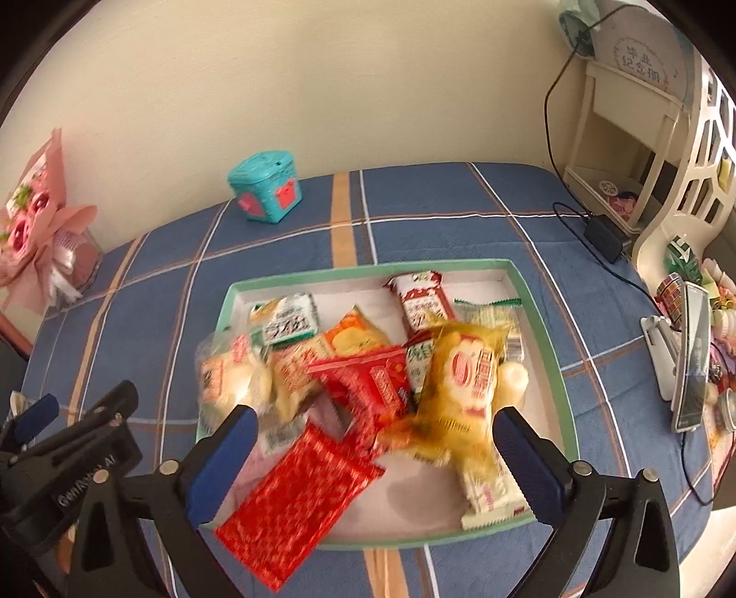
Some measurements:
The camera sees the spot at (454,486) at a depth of 177 millimeters.
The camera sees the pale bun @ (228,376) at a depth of 175 millimeters.
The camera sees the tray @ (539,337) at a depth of 216 millimeters.
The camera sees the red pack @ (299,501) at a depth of 144 millimeters.
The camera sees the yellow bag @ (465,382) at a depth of 145 millimeters.
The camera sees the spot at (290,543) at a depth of 130 millimeters.
